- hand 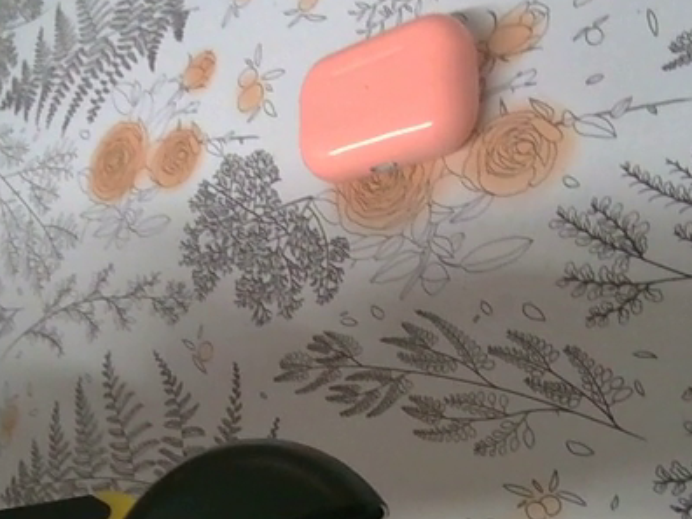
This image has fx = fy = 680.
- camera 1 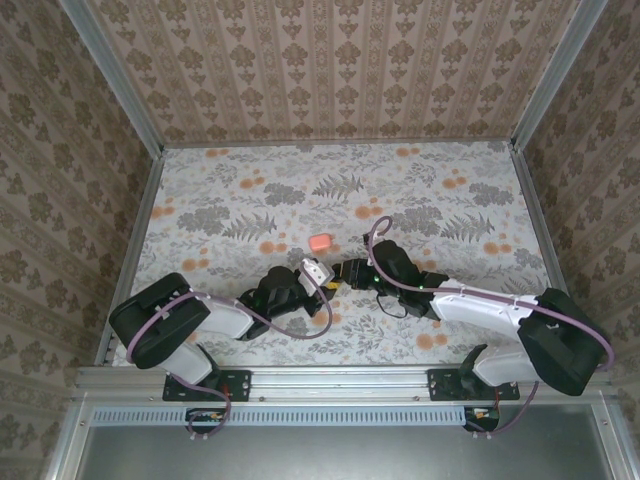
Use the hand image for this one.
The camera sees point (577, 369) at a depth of 175 millimetres.
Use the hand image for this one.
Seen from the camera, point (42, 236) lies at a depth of 329 millimetres.
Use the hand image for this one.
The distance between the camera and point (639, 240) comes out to 178 millimetres.
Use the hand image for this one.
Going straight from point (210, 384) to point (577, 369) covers 126 millimetres.
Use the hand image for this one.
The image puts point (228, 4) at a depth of 300 millimetres.
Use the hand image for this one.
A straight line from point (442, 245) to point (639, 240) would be 53 millimetres long.
